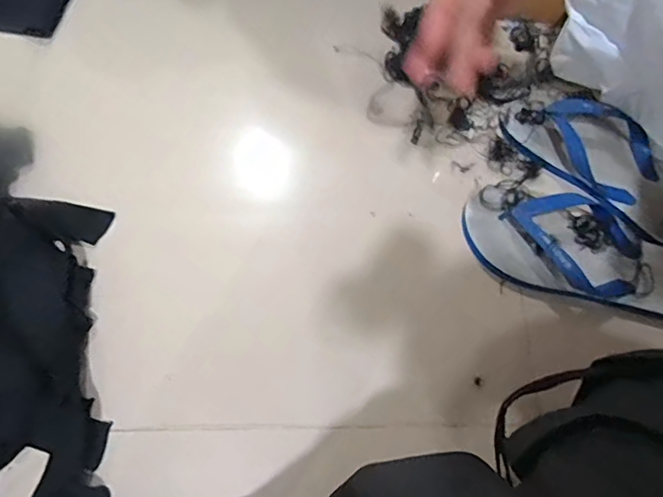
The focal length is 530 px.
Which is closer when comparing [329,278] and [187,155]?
[329,278]

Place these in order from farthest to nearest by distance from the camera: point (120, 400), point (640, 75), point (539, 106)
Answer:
point (539, 106)
point (640, 75)
point (120, 400)

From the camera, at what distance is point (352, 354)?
0.553 metres

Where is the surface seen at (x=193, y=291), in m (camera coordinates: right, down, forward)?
(-0.150, 0.047, 0.584)

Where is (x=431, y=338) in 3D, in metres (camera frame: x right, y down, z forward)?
(0.106, 0.095, 0.561)

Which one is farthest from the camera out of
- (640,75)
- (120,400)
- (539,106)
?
(539,106)

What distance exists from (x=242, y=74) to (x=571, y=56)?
0.420 metres

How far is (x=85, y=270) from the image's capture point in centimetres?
58.9

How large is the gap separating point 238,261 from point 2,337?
240 mm

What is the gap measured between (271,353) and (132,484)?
0.175 meters

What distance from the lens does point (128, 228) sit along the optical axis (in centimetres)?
61.3

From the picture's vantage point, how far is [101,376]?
0.544m

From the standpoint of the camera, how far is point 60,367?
541 mm

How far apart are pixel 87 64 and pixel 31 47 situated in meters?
0.082

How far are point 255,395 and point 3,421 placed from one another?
23.6cm

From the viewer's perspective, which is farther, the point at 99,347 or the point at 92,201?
the point at 92,201

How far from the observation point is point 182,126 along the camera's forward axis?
659mm

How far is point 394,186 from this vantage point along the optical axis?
0.635 m

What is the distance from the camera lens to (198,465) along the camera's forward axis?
51.0 centimetres

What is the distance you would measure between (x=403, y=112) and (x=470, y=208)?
0.160 m

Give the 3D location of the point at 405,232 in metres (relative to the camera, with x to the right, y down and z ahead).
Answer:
(0.086, -0.019, 0.612)

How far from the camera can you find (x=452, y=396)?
535mm

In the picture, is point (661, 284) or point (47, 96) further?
point (47, 96)
